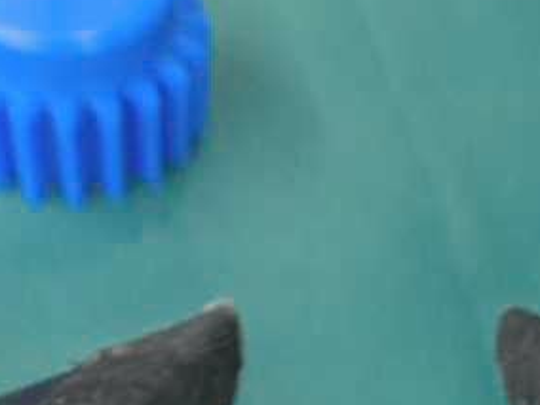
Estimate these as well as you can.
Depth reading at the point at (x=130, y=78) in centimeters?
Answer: 27.6 cm
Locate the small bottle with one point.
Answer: This photo doesn't show any small bottle.
